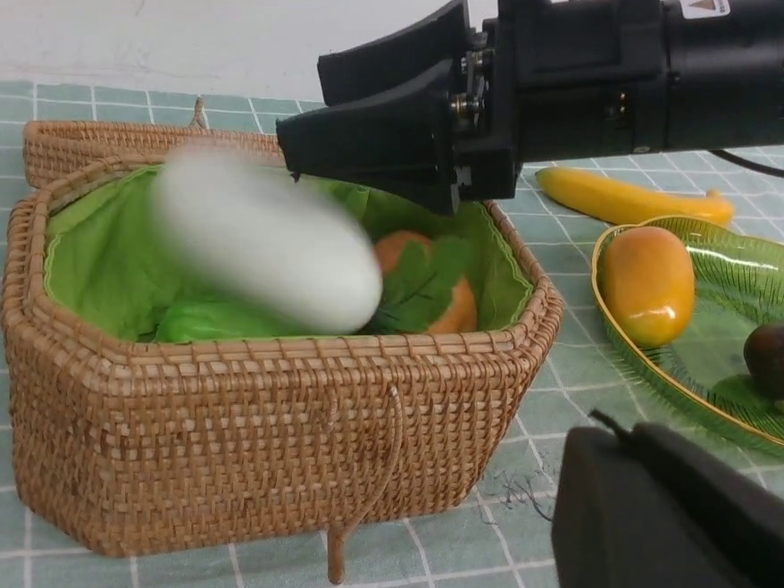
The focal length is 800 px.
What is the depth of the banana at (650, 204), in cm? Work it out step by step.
Real span ≈ 16.4 cm
Edges: (539, 187), (732, 217)
Apparent span = √((732 - 539)² + (217 - 187)²) = 195 px
Depth = focal length · real span / apparent span = 800 · 16.4 / 195 = 67.3 cm
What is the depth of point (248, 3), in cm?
72.4
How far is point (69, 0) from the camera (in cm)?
68.4
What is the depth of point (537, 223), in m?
0.681
